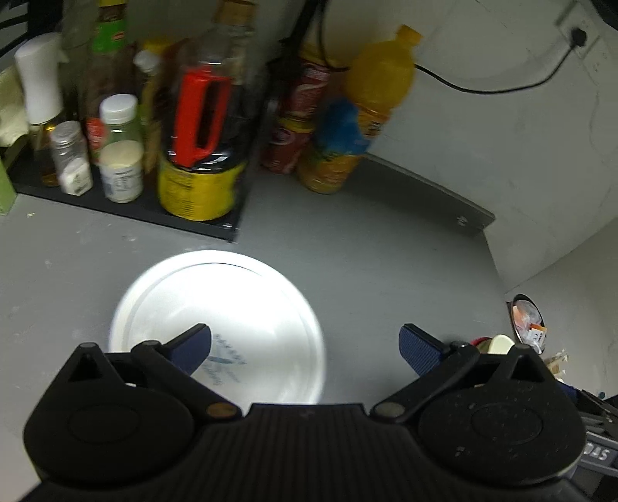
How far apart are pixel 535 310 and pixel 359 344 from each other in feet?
2.715

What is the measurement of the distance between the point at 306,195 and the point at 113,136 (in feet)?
0.932

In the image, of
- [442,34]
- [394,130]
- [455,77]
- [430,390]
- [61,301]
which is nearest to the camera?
[430,390]

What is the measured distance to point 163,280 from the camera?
250mm

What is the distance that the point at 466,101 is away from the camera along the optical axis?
361mm

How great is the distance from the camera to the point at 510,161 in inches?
17.78

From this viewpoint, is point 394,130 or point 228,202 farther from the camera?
point 394,130

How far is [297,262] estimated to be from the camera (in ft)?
1.190

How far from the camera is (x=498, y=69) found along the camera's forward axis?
0.297m

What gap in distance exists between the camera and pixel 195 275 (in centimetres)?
27.1

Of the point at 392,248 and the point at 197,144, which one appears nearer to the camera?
the point at 197,144

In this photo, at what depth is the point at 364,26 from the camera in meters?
0.280

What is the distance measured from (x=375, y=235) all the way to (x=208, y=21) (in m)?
0.399

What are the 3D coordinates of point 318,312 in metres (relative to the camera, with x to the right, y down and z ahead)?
(0.013, 0.067, 0.338)

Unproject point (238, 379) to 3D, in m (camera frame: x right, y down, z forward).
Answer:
(-0.067, 0.121, 0.257)

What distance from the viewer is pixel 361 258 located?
406 mm

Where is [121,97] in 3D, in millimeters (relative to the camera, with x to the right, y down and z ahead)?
(-185, -157, 209)

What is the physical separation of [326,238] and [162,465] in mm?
372

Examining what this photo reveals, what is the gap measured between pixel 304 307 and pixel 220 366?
0.340ft

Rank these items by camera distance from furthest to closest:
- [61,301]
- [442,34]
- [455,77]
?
[455,77], [442,34], [61,301]

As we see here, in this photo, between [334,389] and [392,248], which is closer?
[334,389]

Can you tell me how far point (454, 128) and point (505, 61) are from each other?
0.159 m

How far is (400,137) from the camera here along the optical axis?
1.446ft
